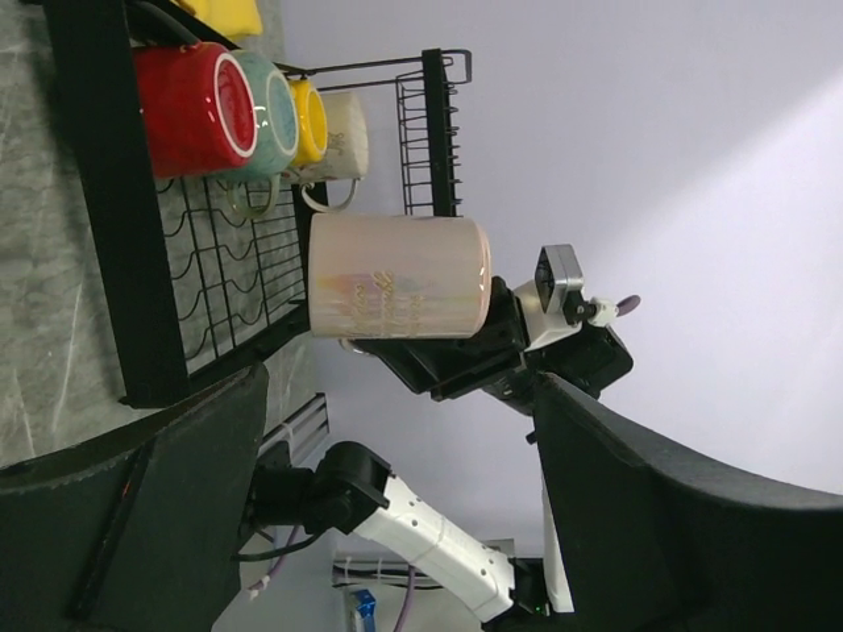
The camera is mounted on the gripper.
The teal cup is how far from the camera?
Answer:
The camera is 43.8 centimetres from the teal cup.
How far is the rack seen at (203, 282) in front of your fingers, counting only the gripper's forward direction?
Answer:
Around 24.2 centimetres forward.
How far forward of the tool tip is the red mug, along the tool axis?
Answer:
22.7 centimetres.
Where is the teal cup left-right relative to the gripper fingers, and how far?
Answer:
It comes to 12.0 centimetres to the left.
